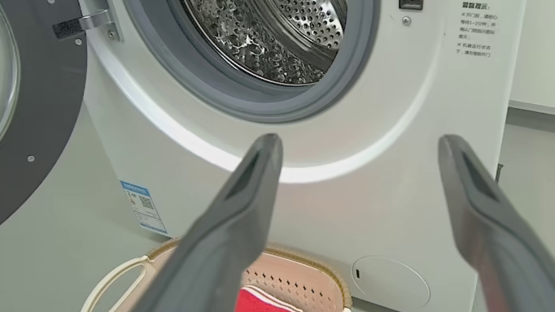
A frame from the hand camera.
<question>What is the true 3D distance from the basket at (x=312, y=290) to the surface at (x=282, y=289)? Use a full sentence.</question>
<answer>The distance from the basket at (x=312, y=290) to the surface at (x=282, y=289) is 4.5 cm.</answer>
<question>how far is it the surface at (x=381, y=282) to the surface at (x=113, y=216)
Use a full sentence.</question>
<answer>The vector from the surface at (x=381, y=282) to the surface at (x=113, y=216) has a length of 55.0 cm.</answer>
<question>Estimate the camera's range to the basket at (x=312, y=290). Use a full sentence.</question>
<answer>The depth of the basket at (x=312, y=290) is 52.3 cm.</answer>
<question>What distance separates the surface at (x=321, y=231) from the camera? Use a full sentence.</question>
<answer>The distance between the lens and the surface at (x=321, y=231) is 52.4 cm.</answer>
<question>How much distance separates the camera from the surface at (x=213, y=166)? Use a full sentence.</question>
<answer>Looking through the camera, the surface at (x=213, y=166) is about 55.3 cm away.</answer>
